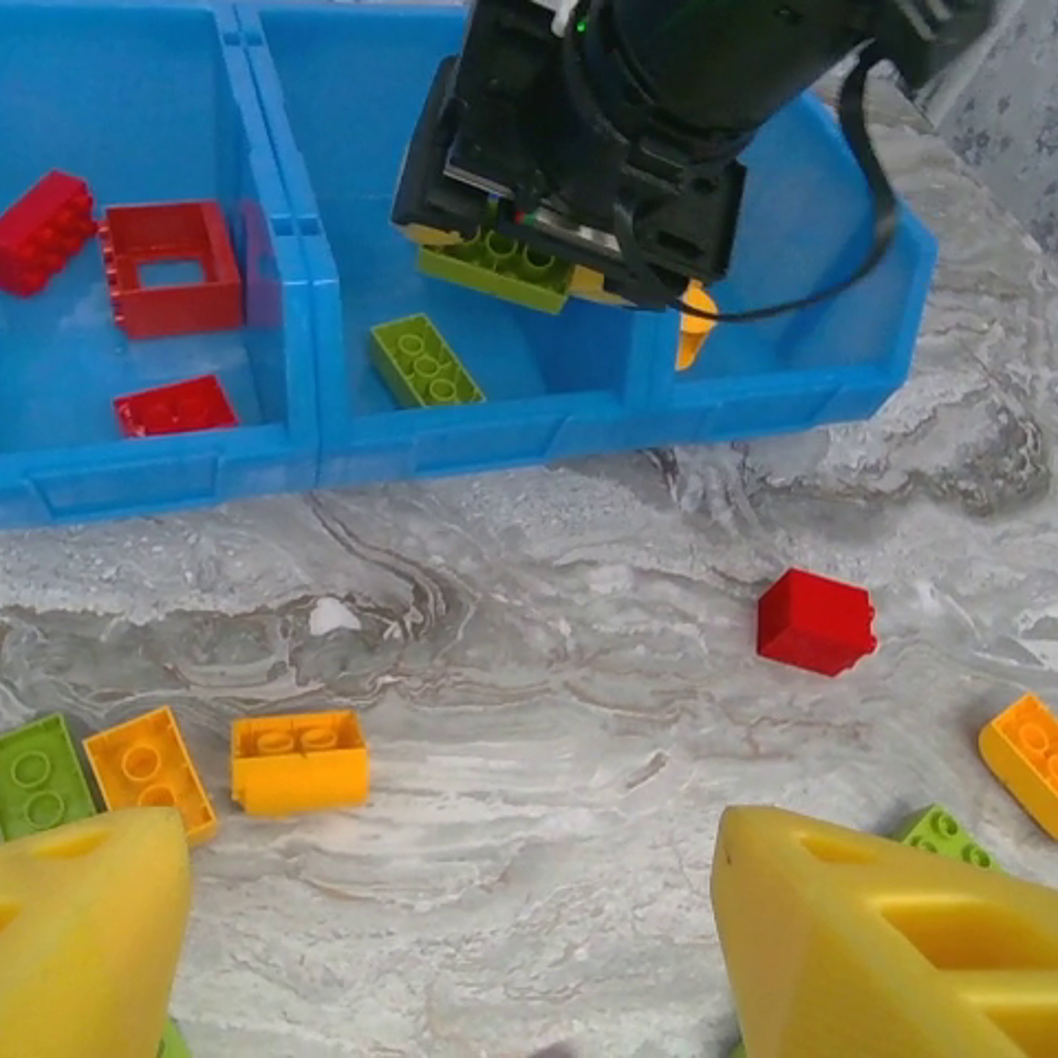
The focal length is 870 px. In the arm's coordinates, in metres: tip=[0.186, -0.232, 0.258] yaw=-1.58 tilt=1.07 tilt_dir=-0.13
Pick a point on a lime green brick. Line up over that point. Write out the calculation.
Lime green brick: pixel (929, 827)
Going straight down, the gripper lands at: (304, 1042)
Offset right in the picture ≈ 0.243 m
Offset up in the picture ≈ 0.077 m
Picture right, in the arm's axes = (cos(yaw), sin(yaw)) = (cos(-1.58), sin(-1.58)) = (-0.009, -1.000)
Picture up, in the arm's axes = (-sin(yaw), cos(yaw)) = (1.000, -0.009)
Move = offset right × picture right + offset up × picture up = 0.243 × (-0.009, -1.000) + 0.077 × (1.000, -0.009) = (0.075, -0.244) m
Target = tip + move = (0.186, -0.232) + (0.075, -0.244) = (0.261, -0.476) m
Distance to move = √(0.075² + (-0.244)²) = 0.255 m
Lined up to begin with (within 0.02 m)? 0.255 ≥ 0.02, so no
